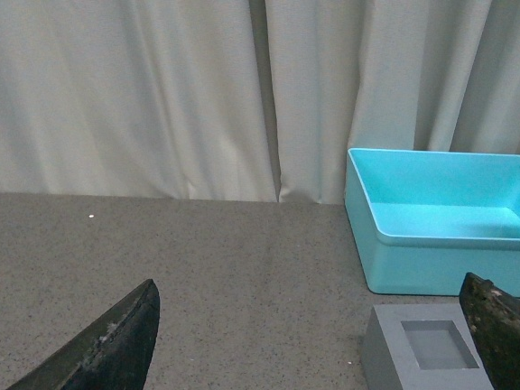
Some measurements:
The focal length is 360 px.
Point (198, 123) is 0.141 m above the table.
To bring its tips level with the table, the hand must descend 0.258 m.
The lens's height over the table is 0.329 m.
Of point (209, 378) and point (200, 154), point (209, 378) is lower.
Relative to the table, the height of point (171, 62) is 0.233 m.
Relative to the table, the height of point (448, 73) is 0.229 m.
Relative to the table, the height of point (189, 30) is 0.276 m.
